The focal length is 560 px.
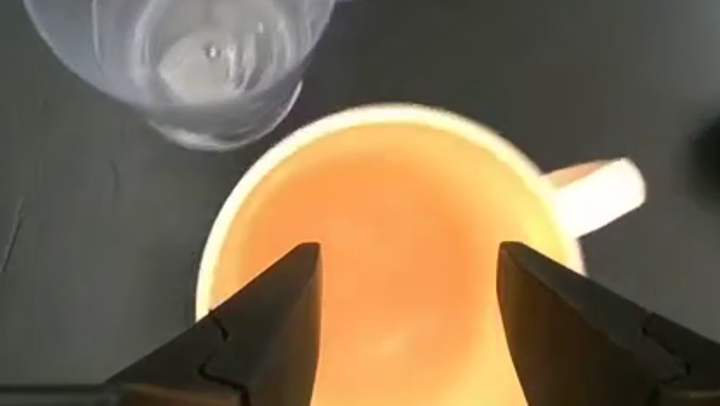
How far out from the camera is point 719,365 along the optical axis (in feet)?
0.202

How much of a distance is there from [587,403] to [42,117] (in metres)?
0.191

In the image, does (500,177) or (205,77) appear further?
(205,77)

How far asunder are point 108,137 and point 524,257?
0.156m

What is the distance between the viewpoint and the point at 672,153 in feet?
0.756

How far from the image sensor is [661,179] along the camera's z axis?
22.9 cm

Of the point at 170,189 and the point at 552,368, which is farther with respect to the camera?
the point at 170,189

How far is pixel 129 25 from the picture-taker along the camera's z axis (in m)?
0.178

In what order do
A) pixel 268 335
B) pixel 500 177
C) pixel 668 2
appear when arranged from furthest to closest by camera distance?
pixel 668 2, pixel 500 177, pixel 268 335

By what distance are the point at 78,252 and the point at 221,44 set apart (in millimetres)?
86

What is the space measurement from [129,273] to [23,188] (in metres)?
0.046

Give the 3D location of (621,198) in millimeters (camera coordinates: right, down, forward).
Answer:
(65, -1, 140)

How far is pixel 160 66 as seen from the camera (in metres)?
0.186

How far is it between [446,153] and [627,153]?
0.429 ft

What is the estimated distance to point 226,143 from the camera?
201mm

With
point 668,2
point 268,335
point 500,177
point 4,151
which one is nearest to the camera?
point 268,335

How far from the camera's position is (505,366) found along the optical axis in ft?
0.430

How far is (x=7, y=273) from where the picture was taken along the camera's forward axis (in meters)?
0.186

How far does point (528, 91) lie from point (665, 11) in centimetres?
7.6

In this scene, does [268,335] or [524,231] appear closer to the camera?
[268,335]

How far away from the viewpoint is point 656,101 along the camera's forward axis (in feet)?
0.760

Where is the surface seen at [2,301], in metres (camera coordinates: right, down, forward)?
(-0.117, 0.032, 0.185)

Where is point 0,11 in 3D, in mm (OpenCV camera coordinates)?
(-127, -68, 194)
